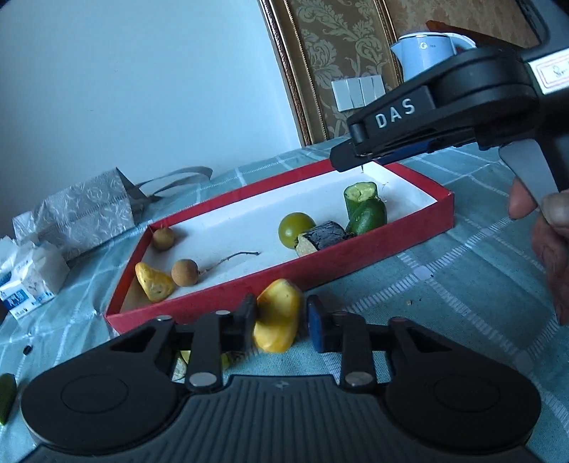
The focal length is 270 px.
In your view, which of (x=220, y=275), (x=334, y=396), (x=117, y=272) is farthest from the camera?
(x=117, y=272)

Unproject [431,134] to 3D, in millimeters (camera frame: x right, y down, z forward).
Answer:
(63, -43, 93)

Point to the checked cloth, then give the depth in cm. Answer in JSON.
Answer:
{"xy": [445, 285], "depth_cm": 16.2}

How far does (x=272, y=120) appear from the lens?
0.711 metres

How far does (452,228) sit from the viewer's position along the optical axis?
0.210 m

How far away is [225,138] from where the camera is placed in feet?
2.291

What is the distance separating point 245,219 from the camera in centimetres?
33.1

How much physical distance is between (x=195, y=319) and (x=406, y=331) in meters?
0.152

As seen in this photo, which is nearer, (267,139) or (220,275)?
(220,275)

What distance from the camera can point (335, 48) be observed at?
1.936 feet

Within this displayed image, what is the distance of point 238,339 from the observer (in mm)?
96

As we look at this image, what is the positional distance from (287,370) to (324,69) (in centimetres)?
71.6

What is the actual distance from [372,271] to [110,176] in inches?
17.38

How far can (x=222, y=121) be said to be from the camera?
0.676 meters

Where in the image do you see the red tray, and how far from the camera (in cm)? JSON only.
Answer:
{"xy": [391, 245], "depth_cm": 19.7}

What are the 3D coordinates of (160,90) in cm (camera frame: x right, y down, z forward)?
(-33.1, -39.9, 59.1)

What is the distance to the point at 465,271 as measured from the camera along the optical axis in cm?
16.4

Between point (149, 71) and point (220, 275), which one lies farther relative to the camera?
point (149, 71)

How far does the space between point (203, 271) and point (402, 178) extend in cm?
23.7
